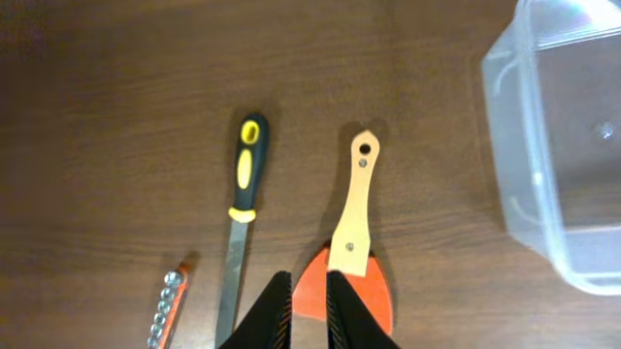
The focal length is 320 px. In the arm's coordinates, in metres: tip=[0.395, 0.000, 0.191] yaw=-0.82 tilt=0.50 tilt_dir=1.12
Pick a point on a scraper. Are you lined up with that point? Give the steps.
Scraper: at (354, 207)
Where the gripper would land: (351, 215)
Error right in the image ≈ 0.003 m
Error up in the image ≈ 0.006 m
Image right, in the arm's axes = (cos(yaw), sin(yaw)) = (cos(-0.82), sin(-0.82)) = (0.682, -0.731)
Image up, in the arm's axes = (-sin(yaw), cos(yaw)) = (0.731, 0.682)
Move = error right * image right + error up * image up = 0.003 * (0.682, -0.731) + 0.006 * (0.731, 0.682) = (0.006, 0.002) m
New position = tip + move = (0.395, 0.000) + (0.006, 0.002) = (0.401, 0.002) m
Length of the move = sqrt(0.006^2 + 0.002^2) = 0.006 m
Lined up (within 0.02 m)? 0.006 < 0.02, so yes
